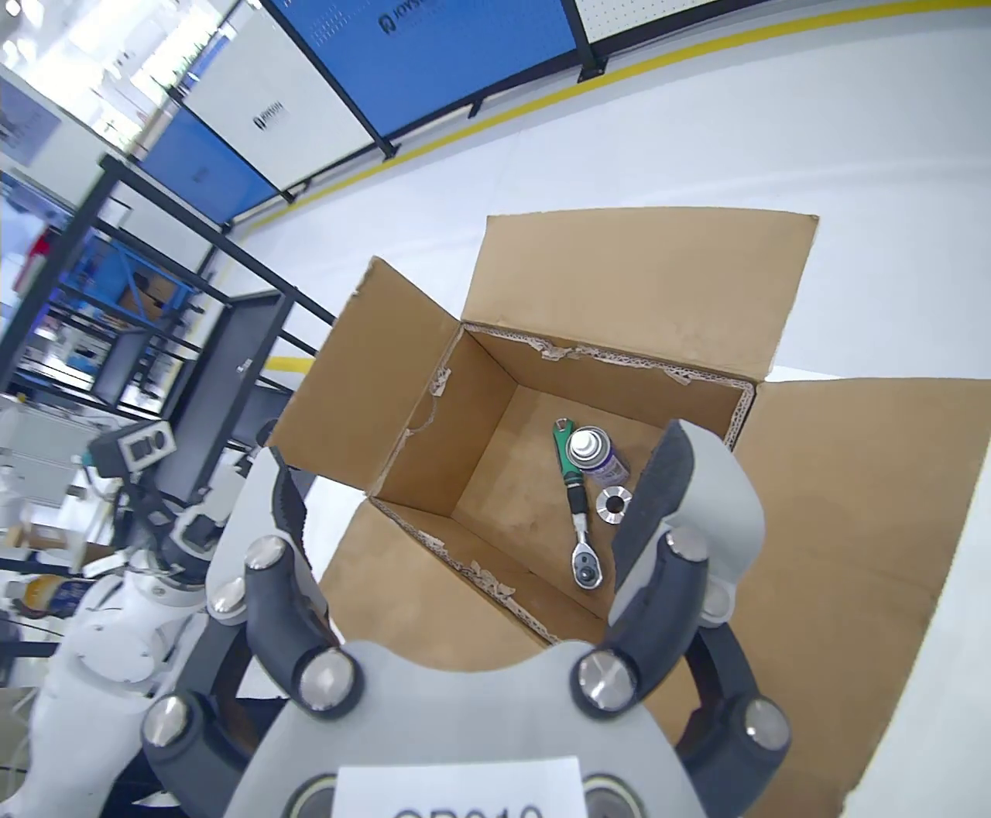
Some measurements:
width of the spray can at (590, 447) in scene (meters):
0.04
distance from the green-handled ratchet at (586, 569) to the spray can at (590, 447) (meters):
0.14
